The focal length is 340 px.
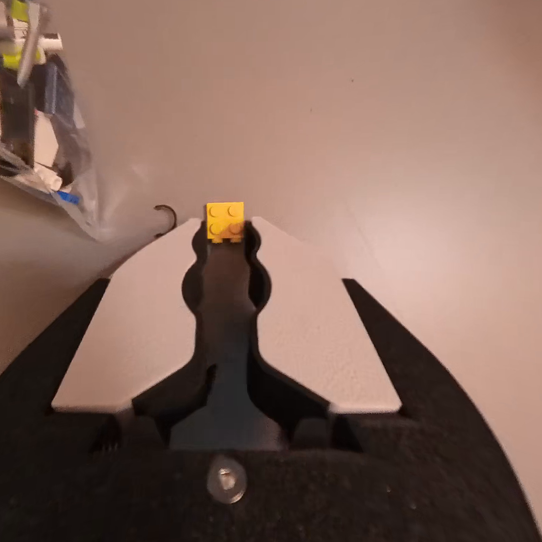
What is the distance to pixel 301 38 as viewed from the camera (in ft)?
0.497

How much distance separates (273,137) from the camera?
0.150 metres

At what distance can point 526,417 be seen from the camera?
0.546 ft

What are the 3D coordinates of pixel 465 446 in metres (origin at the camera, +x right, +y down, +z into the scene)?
(0.032, 0.029, 0.065)

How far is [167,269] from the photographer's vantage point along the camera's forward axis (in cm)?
9.5

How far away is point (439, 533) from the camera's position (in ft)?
0.168

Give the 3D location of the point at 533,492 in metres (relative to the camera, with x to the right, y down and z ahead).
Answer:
(0.107, 0.091, 0.166)

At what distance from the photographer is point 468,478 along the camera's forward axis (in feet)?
0.200

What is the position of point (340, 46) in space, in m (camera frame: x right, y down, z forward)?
(0.031, -0.105, 0.154)

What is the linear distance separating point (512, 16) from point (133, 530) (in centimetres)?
23.6

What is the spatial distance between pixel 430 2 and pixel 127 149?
15.8 cm

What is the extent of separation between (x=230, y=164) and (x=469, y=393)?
5.68 inches

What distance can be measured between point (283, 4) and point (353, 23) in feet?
0.112

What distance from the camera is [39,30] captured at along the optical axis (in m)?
0.090

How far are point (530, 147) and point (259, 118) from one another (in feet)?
0.409

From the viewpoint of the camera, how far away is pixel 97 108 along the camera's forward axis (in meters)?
0.138

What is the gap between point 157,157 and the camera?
14.2 cm
